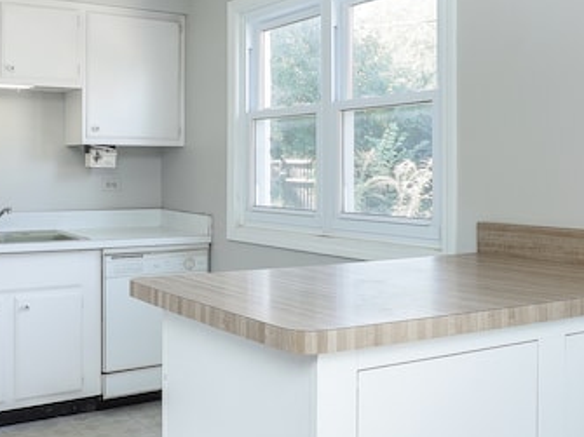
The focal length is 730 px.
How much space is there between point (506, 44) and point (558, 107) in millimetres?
302

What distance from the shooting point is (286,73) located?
3689mm

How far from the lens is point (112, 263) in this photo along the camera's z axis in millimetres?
3908

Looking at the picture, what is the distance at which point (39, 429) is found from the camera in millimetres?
3657

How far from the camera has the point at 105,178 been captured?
4474mm

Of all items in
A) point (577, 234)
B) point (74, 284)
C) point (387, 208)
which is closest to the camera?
point (577, 234)

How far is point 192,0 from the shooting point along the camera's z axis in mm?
4371

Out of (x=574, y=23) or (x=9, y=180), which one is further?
(x=9, y=180)

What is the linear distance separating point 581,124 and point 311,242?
146cm

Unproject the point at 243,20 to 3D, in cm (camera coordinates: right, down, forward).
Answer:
(-26, -107, 391)

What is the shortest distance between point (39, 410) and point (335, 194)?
6.30ft

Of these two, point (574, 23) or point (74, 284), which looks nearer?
point (574, 23)

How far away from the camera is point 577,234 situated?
87.5 inches

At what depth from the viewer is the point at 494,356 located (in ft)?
5.06

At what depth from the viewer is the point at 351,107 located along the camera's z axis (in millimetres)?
3191

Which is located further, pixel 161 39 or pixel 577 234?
pixel 161 39

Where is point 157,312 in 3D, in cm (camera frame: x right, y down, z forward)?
(-75, 53, 409)

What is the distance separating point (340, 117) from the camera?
10.7 feet

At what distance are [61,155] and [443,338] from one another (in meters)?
3.35

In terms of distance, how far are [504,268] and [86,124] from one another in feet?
8.89

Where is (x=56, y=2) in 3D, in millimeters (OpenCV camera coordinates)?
(-1297, -1191, 3946)

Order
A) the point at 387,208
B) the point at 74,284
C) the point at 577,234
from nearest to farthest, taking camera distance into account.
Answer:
the point at 577,234 < the point at 387,208 < the point at 74,284

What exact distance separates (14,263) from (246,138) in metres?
1.36
